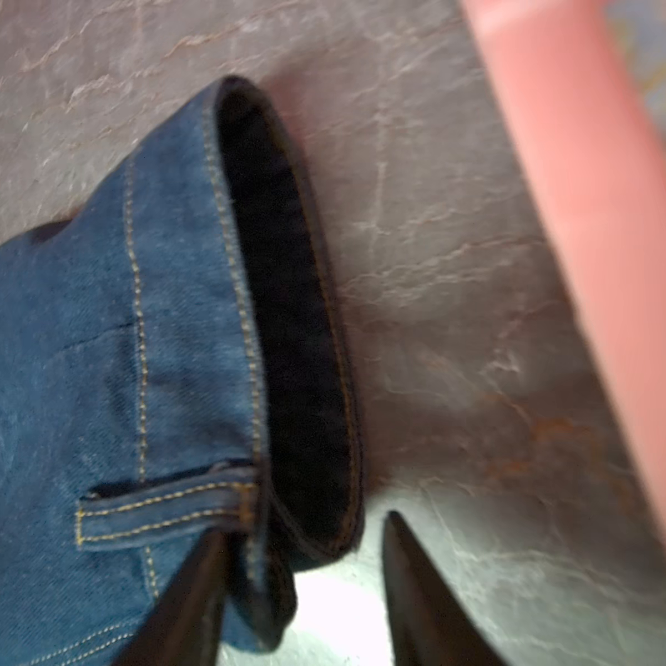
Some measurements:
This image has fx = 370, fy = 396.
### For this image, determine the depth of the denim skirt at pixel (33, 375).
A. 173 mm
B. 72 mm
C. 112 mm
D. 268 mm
A

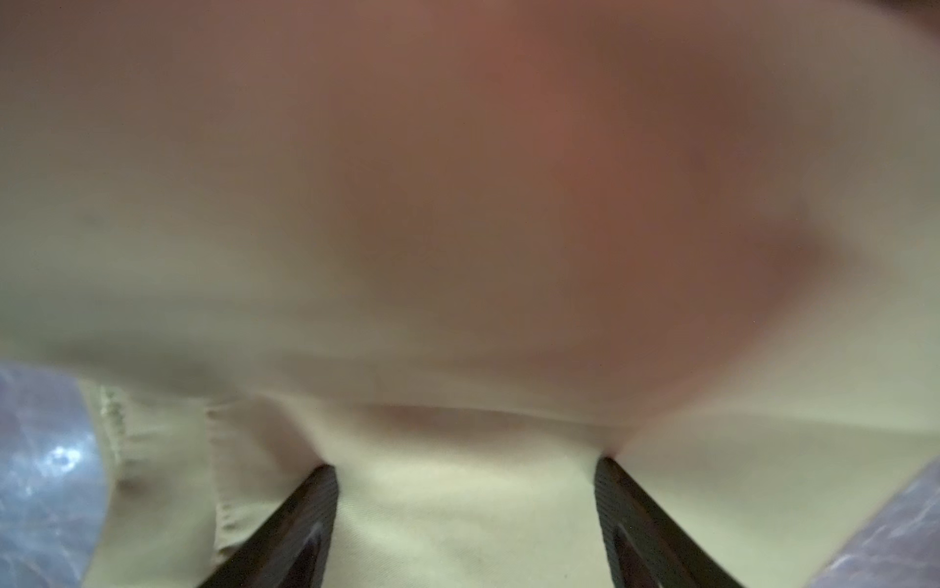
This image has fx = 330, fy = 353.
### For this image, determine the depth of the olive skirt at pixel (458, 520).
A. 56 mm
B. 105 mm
B

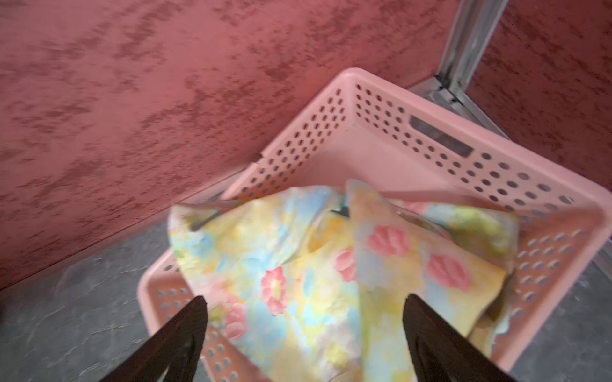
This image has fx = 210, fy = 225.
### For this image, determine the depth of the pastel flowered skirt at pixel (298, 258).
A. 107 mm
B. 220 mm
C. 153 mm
B

